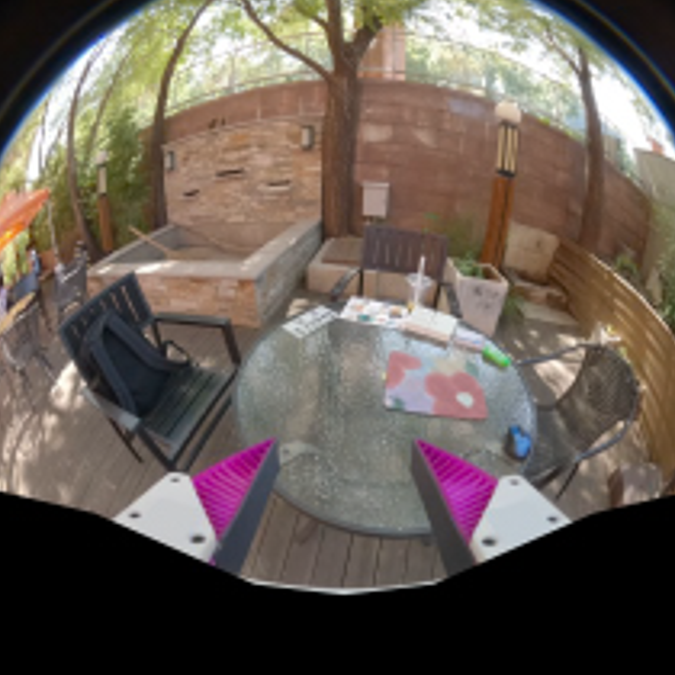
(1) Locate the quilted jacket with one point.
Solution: Quilted jacket not found.
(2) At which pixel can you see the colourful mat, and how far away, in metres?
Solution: column 441, row 387, 0.7 m
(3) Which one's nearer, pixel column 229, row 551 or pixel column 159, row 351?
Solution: Pixel column 229, row 551.
